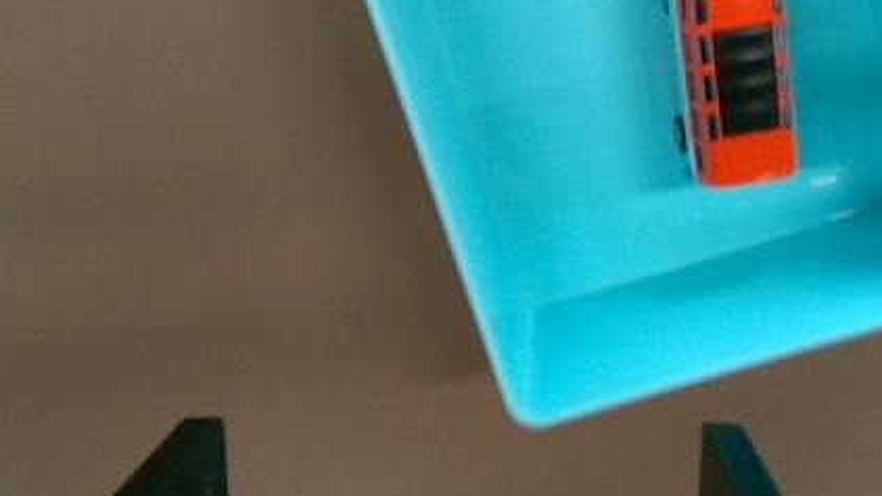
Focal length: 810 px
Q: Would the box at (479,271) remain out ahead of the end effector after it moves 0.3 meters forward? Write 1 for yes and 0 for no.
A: 0
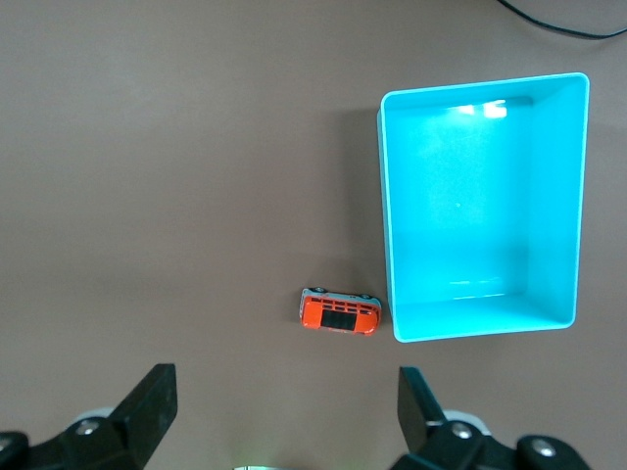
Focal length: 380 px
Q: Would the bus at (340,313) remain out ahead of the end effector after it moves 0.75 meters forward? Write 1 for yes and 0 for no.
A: 0
